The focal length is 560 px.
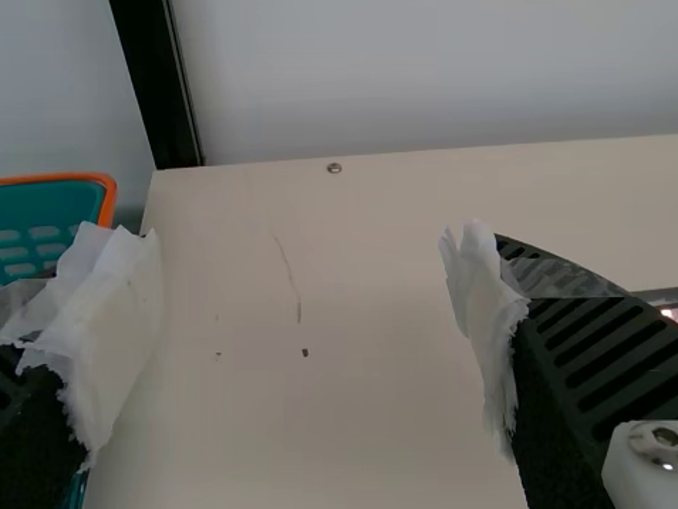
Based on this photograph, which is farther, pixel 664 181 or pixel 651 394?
pixel 664 181

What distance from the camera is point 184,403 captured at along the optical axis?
1.169ft

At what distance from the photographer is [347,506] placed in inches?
12.26

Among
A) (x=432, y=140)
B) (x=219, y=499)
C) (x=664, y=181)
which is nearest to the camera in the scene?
(x=219, y=499)

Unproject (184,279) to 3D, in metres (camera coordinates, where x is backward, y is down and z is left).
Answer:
(-0.428, 0.019, 0.119)

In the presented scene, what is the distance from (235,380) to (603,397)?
12.31 inches

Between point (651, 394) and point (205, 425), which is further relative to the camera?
point (205, 425)

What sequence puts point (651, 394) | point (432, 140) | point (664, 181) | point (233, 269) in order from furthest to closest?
point (432, 140)
point (664, 181)
point (233, 269)
point (651, 394)

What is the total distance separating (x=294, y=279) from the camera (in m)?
0.428

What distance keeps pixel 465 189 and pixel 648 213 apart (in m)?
0.159

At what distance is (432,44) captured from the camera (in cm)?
51.7

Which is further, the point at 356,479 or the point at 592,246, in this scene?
the point at 592,246

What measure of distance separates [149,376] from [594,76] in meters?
0.499

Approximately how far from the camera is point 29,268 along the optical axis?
1.615ft

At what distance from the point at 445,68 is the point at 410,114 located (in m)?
0.057

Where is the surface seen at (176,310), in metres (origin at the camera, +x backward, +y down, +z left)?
(-0.407, 0.041, 0.118)

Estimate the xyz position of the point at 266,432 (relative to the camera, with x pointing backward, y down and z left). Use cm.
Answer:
(-34.2, 11.0, 4.4)

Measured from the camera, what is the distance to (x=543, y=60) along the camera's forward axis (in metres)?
0.536

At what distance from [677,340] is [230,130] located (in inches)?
20.41

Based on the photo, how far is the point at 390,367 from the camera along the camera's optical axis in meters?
0.373

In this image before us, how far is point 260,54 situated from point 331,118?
0.095m

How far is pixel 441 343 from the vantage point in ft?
1.268

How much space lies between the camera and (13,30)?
18.77 inches
